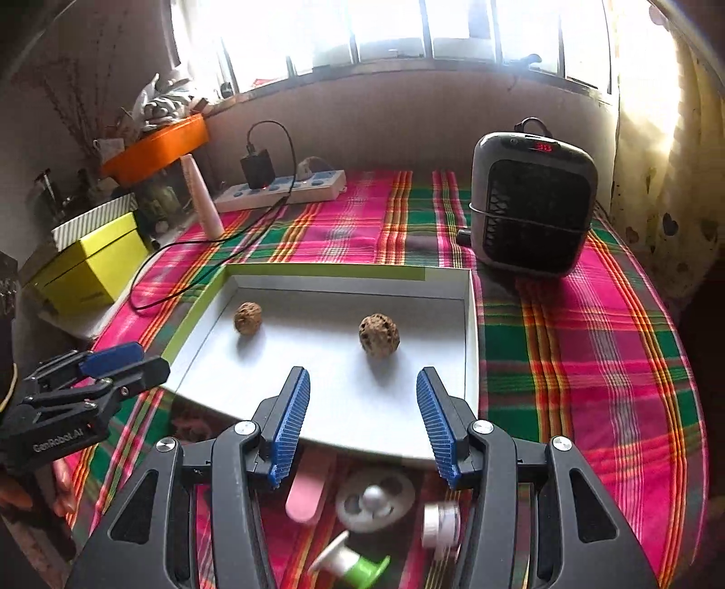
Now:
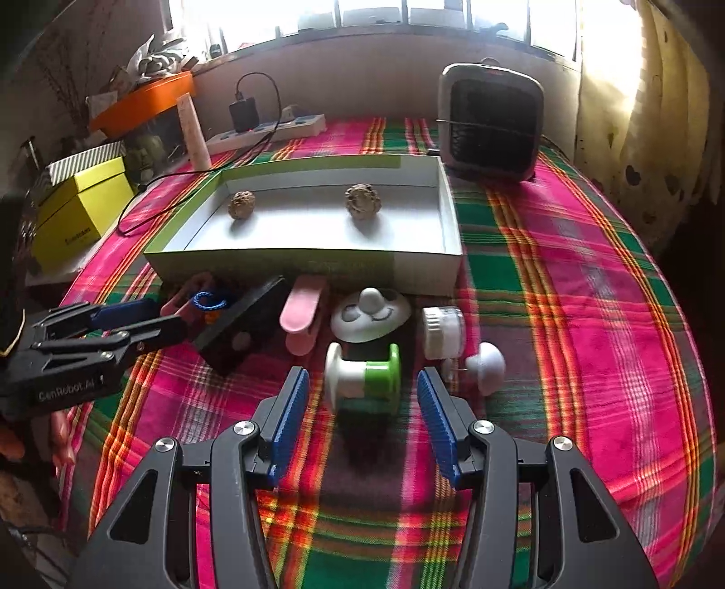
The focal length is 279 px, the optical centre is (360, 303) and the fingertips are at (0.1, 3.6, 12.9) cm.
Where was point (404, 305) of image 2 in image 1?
[408, 497]
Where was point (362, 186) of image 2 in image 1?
[378, 322]
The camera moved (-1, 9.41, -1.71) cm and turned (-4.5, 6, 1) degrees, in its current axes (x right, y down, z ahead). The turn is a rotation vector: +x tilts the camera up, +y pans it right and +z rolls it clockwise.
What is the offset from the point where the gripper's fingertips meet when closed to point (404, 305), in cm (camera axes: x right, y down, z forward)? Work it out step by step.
In image 1: (408, 497)
Lens distortion: too large to triangulate
Depth by eye: about 15.0 cm
Right of the camera = (x - centre x) * depth / focal length = (404 - 360) * 15.0 / 279 = 2.4 cm
Down from the camera = (y - centre y) * depth / focal length = (305 - 303) * 15.0 / 279 = 0.1 cm
From the fingertips = (right, down, depth) - fingertips = (2.4, 0.1, 15.0) - (0.1, 3.6, 12.9) = (2.3, -3.5, 2.1) cm
Between the fingers? no
